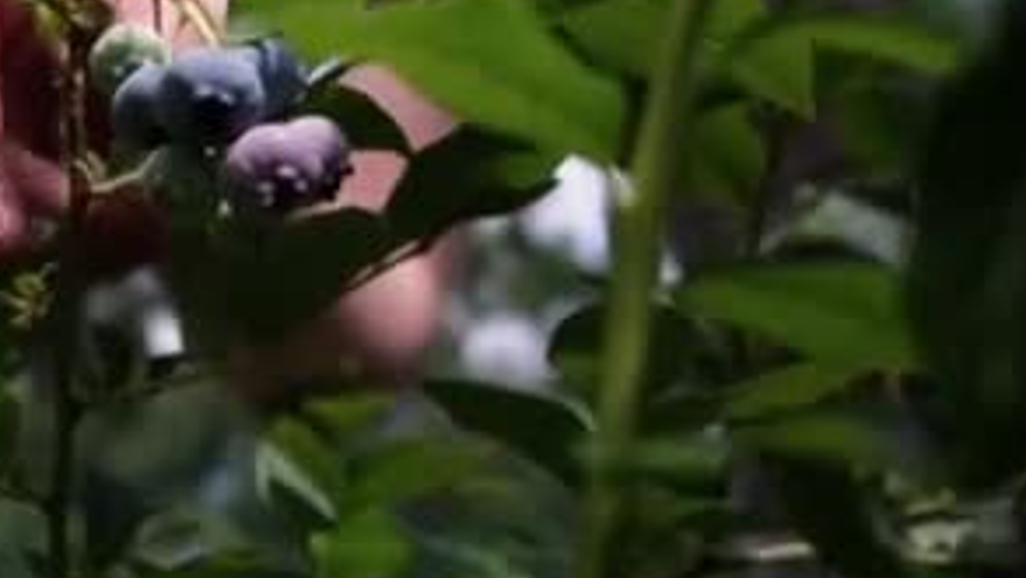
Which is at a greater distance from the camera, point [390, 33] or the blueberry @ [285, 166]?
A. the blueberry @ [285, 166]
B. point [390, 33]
A
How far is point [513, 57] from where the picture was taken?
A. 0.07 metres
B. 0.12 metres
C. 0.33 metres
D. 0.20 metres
C
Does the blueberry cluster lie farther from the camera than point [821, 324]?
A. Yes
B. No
A
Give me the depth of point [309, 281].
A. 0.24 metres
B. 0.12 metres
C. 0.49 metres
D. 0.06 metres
C
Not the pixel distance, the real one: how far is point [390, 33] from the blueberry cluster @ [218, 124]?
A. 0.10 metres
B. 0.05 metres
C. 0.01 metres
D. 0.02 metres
A
